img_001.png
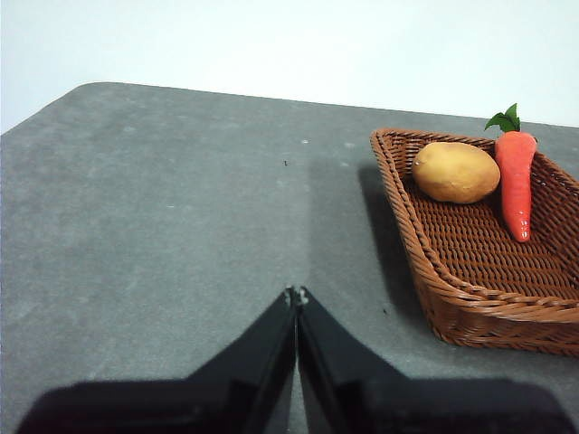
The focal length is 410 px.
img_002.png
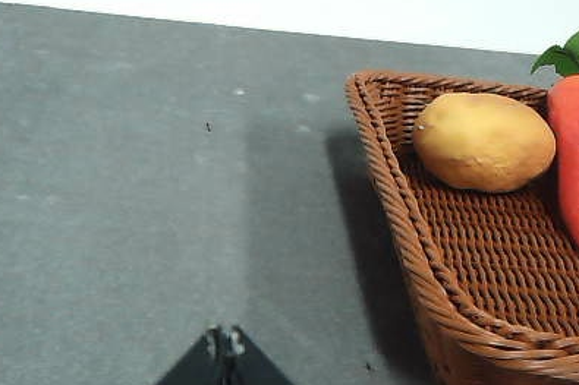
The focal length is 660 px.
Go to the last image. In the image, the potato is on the right.
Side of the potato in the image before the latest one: right.
